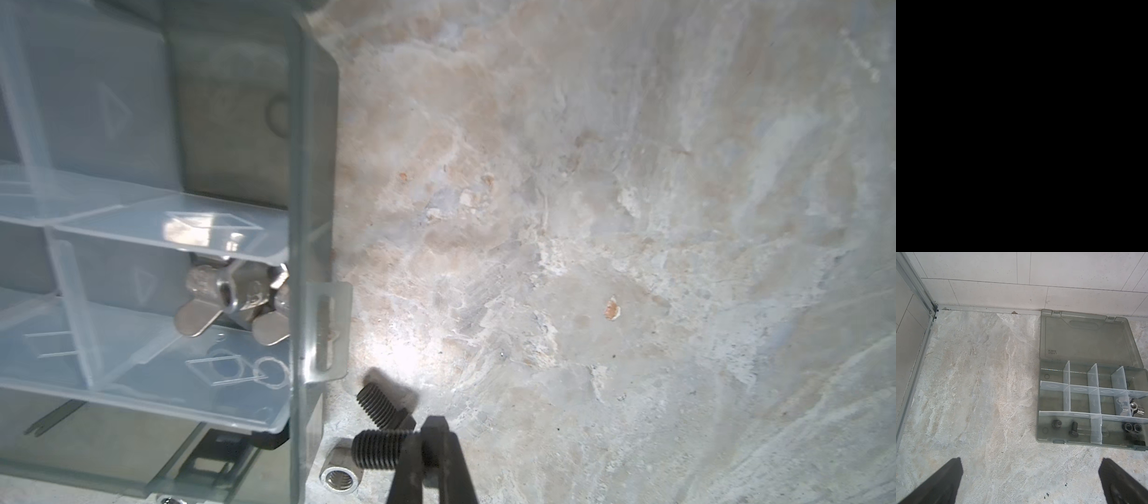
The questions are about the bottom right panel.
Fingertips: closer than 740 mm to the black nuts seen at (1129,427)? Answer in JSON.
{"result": true}
